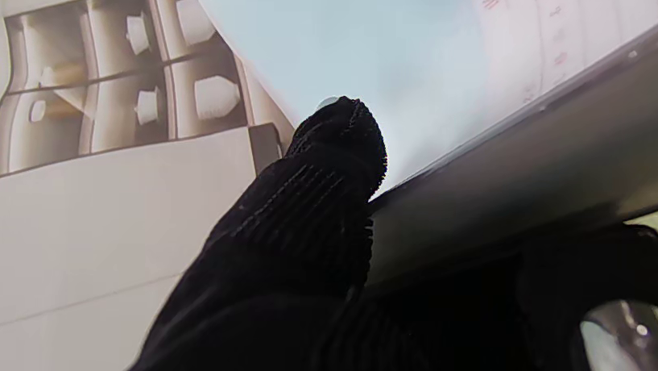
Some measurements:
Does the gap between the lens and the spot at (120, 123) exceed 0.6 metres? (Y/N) Y
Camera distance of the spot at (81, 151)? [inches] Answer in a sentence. The depth of the spot at (81, 151) is 31.8 inches.
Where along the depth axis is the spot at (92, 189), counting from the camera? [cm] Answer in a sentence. The range from the camera to the spot at (92, 189) is 77.3 centimetres.
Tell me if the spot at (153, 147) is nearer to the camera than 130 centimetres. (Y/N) Y
